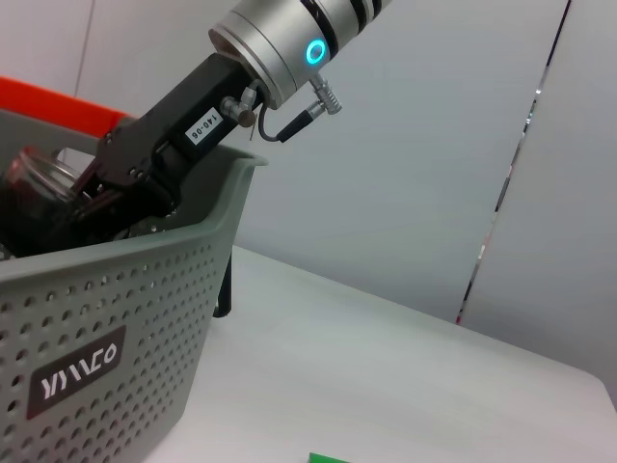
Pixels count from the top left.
- the spot at pixel (525, 50) z distance from camera: 827 millimetres
- the spot at pixel (410, 394) distance to camera: 559 millimetres
- farther from camera (the spot at pixel (72, 441) vs the spot at pixel (601, 339)): The spot at pixel (601, 339)
- distance camera to the spot at pixel (198, 302): 352 millimetres
- the spot at pixel (109, 289) camera range: 248 millimetres
- distance camera to the spot at pixel (538, 192): 845 millimetres
- straight-line distance the spot at pixel (109, 289) to the spot at pixel (198, 302): 107 millimetres
- distance from the spot at pixel (410, 394) to the spot at pixel (538, 192): 426 millimetres
